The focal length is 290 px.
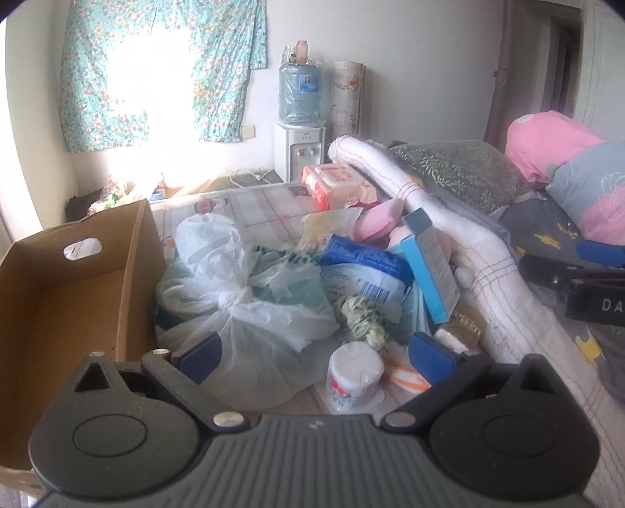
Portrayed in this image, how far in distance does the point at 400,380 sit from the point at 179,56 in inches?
75.53

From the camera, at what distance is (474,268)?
0.369 metres

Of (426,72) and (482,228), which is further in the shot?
(426,72)

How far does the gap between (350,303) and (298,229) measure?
0.250 meters

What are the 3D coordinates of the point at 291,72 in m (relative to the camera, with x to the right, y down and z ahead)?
(-0.139, -1.116, 1.403)

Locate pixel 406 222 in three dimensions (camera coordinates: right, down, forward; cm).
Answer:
(9.9, -4.9, 30.6)

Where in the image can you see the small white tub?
(354, 377)

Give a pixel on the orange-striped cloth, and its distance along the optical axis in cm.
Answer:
(402,374), 27.3 cm

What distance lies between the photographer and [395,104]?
6.187 ft

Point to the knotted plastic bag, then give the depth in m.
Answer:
(249, 300), 0.254 m

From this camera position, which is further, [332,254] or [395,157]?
[395,157]

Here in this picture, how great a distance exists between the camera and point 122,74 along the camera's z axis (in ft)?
3.836

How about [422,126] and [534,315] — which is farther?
[422,126]

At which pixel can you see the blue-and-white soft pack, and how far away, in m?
(363, 274), 0.339 m

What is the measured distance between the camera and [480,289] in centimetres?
34.8

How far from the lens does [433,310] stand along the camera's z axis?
0.315 m

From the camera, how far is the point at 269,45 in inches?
55.53

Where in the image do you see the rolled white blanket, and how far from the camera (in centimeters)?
(480, 249), 37.6 centimeters

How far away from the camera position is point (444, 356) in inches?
3.96

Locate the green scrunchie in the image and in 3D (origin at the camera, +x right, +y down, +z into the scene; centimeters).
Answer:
(361, 322), at (4.4, 5.4, 27.7)

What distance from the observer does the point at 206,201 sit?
58.2 cm

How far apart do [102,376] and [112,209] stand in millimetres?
386

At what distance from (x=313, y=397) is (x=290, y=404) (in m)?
0.024
